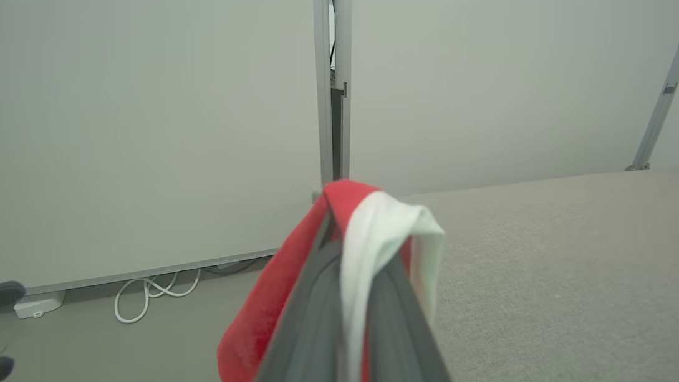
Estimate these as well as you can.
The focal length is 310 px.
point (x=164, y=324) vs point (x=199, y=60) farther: point (x=164, y=324)
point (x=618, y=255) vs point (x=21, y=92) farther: point (x=21, y=92)
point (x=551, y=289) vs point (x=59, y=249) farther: point (x=59, y=249)
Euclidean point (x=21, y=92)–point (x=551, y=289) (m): 0.88
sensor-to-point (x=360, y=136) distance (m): 0.75
